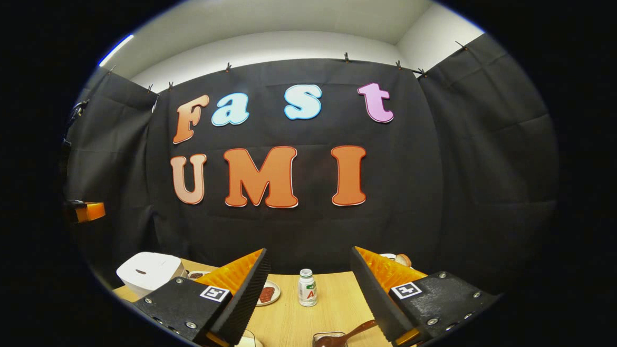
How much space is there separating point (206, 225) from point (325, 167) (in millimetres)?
700

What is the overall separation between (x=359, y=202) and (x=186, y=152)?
3.109ft

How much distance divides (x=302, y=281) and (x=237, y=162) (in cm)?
63.4

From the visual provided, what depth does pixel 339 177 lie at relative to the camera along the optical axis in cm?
75.4

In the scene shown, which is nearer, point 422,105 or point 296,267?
point 296,267

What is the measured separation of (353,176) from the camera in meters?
0.75

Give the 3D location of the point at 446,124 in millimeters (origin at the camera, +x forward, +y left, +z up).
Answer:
(711, -824, 332)

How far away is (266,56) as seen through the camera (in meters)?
1.04

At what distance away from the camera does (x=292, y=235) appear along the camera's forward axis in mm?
734

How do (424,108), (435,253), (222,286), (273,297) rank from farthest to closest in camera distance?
1. (424,108)
2. (435,253)
3. (273,297)
4. (222,286)

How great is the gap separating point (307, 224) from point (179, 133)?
2.995 feet

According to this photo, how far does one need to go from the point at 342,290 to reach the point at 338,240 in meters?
0.28

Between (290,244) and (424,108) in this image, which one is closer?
(290,244)

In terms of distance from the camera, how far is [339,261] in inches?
28.31

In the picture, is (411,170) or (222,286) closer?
(222,286)

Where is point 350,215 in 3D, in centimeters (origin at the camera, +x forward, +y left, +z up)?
(73.8, -19.3, -22.1)

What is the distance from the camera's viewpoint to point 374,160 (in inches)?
30.08

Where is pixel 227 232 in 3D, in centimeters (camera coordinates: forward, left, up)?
(73.6, 40.8, -33.6)

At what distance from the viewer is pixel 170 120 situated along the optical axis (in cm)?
74.0

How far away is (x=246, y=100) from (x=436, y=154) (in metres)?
1.11

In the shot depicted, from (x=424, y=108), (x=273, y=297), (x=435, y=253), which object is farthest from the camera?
(x=424, y=108)

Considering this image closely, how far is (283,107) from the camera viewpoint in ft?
2.59

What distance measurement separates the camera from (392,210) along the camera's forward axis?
734 mm
